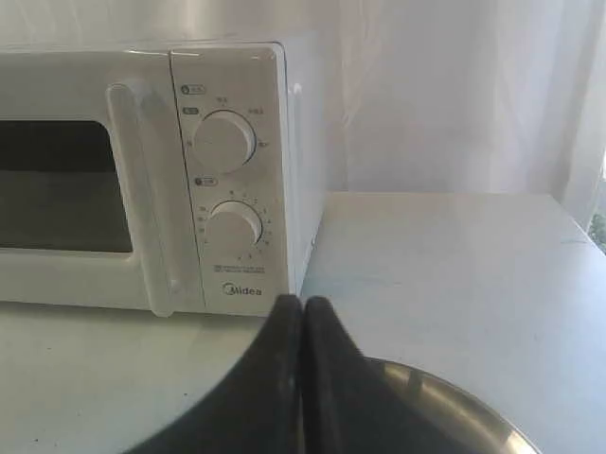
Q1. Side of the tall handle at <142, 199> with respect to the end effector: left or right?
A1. left

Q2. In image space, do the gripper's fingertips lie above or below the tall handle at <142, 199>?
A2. below

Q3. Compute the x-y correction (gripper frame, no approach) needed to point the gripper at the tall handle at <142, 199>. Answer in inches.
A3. left 4.8 inches / down 2.1 inches

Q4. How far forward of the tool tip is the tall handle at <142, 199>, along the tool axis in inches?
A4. 9.9 inches

